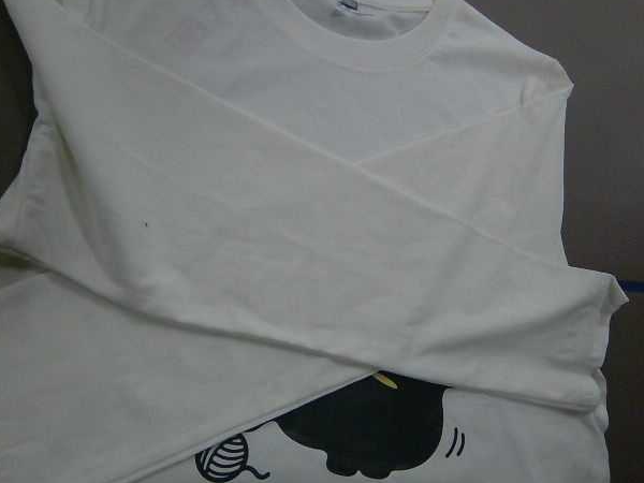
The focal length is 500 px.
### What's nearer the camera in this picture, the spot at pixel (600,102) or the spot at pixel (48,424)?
The spot at pixel (48,424)

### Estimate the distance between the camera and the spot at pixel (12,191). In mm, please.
276 mm

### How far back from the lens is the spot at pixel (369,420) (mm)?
337 mm

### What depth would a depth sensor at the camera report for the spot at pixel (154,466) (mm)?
278 mm

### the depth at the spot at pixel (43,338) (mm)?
268 mm

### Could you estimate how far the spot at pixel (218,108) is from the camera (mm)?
336 mm

